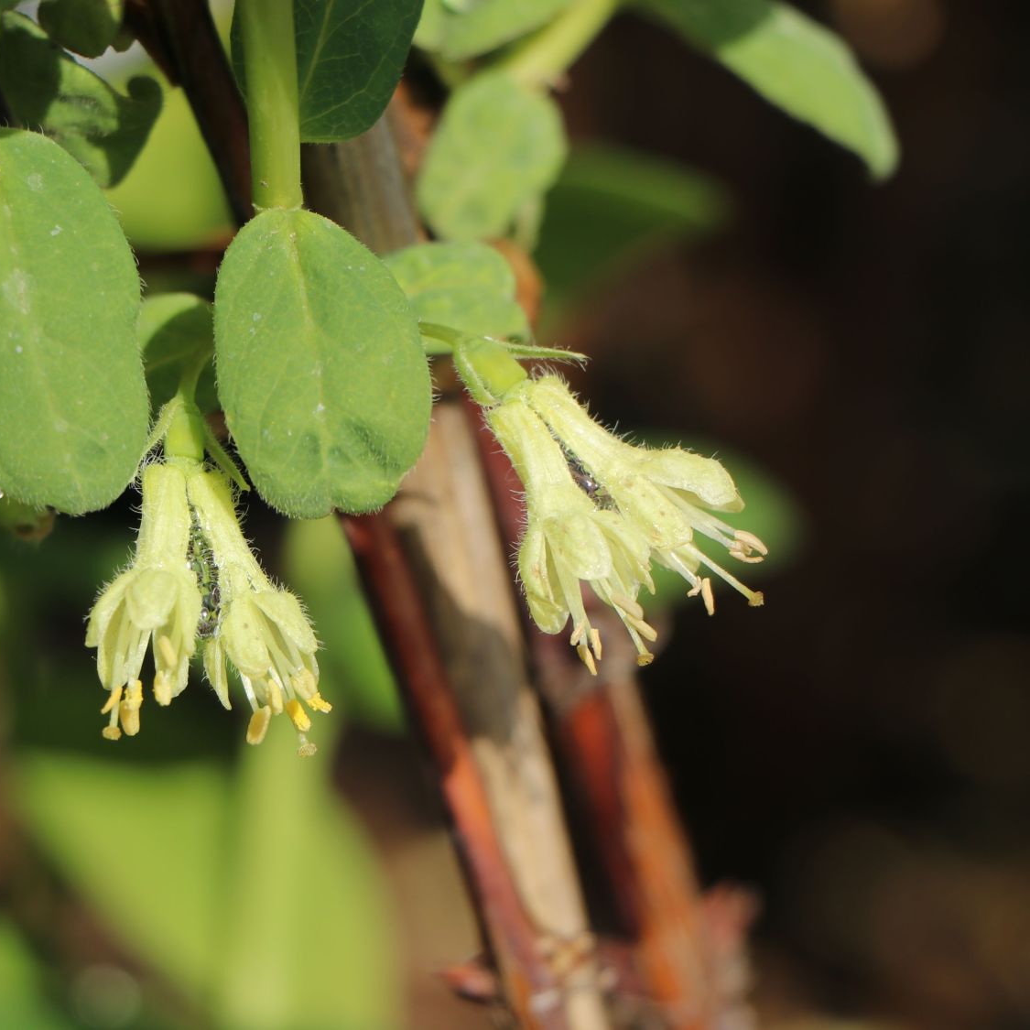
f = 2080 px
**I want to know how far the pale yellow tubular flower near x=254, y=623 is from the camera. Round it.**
Roughly 12cm.

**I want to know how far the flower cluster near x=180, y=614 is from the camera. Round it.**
Roughly 12cm.

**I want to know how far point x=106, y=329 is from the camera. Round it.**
Roughly 11cm.

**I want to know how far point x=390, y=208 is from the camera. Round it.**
Roughly 14cm.

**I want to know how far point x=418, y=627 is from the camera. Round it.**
Roughly 14cm.

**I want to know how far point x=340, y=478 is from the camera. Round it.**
Roughly 11cm.

